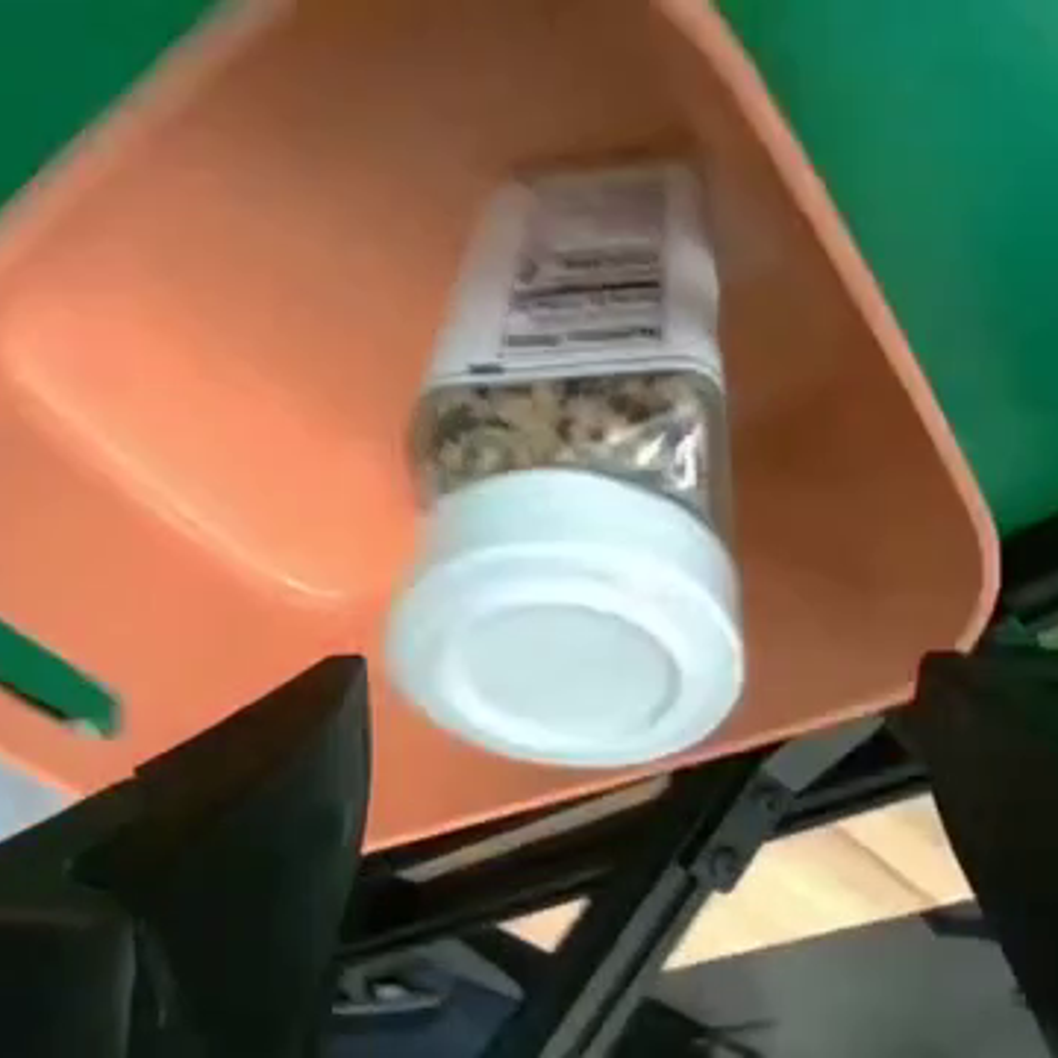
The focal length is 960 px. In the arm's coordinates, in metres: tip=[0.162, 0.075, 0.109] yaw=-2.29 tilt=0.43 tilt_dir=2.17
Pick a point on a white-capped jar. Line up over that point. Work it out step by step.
White-capped jar: at (577, 483)
Where the gripper would land: (664, 659)
Gap right in the image ≈ -0.011 m
Gap up in the image ≈ 0.016 m
Image right, in the arm's axes = (cos(yaw), sin(yaw)) = (cos(-2.29), sin(-2.29)) = (-0.659, -0.752)
Image up, in the arm's axes = (-sin(yaw), cos(yaw)) = (0.752, -0.659)
Move = gap right * image right + gap up * image up = -0.011 * (-0.659, -0.752) + 0.016 * (0.752, -0.659) = (0.019, -0.002) m
Target = tip + move = (0.162, 0.075) + (0.019, -0.002) = (0.181, 0.073) m
Distance to move = sqrt(0.019^2 + (-0.002)^2) = 0.019 m
Lined up to begin with (within 0.02 m)? 0.019 < 0.02, so yes
